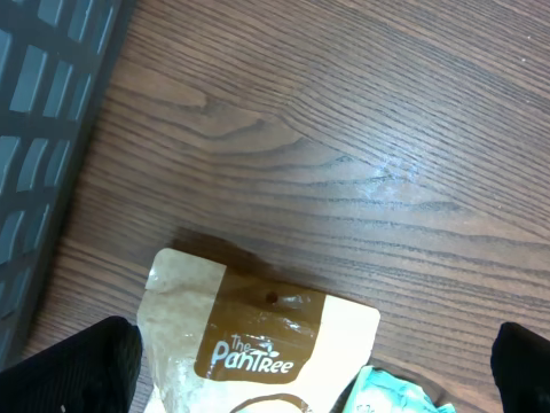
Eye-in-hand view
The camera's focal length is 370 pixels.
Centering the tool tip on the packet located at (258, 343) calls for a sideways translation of 3.2cm left.
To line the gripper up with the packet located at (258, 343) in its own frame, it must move 10.3cm down.
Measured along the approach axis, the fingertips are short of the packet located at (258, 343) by 9.7cm.
